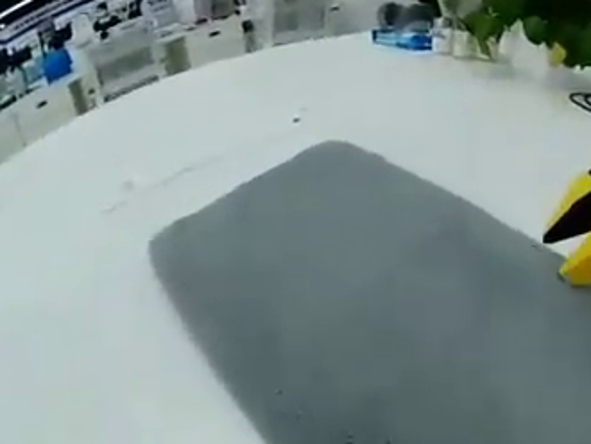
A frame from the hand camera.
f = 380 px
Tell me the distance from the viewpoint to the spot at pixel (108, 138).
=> I'd estimate 56.9 centimeters.
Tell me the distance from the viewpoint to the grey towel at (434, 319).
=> I'd estimate 18.4 centimeters.
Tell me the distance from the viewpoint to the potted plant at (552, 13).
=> I'd estimate 48.9 centimeters.
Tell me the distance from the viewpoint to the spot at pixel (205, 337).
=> I'd estimate 20.1 centimeters.
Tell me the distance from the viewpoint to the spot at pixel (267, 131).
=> I'd estimate 43.4 centimeters.
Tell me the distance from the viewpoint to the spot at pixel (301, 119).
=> I'd estimate 45.5 centimeters.
